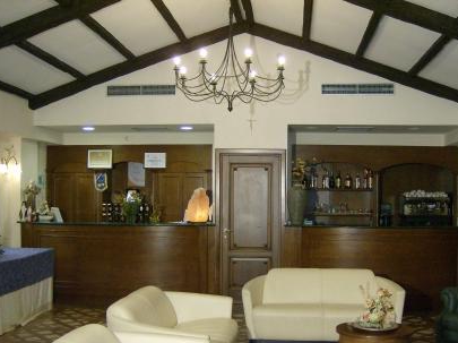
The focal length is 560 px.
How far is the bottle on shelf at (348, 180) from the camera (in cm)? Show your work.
Edge pixels: (348, 173), (348, 188)
Real size ≈ 26.9 cm
Apparent size = 188 − 173 = 15 px
Depth = focal length × real size / apparent size = 560 × 26.9 / 15 = 1004.3 cm
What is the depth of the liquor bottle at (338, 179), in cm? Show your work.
Edge pixels: (338, 172), (338, 189)
Real size ≈ 29.0 cm
Apparent size = 189 − 172 = 17 px
Depth = focal length × real size / apparent size = 560 × 29.0 / 17 = 955.3 cm
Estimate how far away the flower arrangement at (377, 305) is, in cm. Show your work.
Edge pixels: (378, 286), (378, 328)
Real size ≈ 30.1 cm
Apparent size = 328 − 286 = 42 px
Depth = focal length × real size / apparent size = 560 × 30.1 / 42 = 401.3 cm
